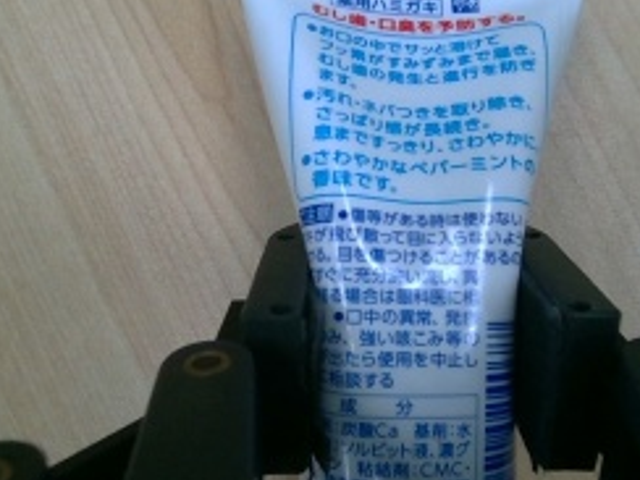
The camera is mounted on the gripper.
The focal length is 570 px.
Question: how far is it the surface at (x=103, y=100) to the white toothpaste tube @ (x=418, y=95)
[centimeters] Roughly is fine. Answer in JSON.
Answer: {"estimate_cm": 7}

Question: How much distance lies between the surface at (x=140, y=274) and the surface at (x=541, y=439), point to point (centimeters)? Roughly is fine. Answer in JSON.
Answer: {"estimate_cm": 8}

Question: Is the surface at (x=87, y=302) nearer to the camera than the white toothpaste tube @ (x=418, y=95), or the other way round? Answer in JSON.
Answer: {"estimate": "white toothpaste tube @ (x=418, y=95)"}

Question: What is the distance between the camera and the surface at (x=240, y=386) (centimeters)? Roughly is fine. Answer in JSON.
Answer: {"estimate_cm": 7}

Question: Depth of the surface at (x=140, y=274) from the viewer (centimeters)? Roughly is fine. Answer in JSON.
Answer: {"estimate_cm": 12}

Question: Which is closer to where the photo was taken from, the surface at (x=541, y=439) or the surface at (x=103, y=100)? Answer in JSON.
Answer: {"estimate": "surface at (x=541, y=439)"}

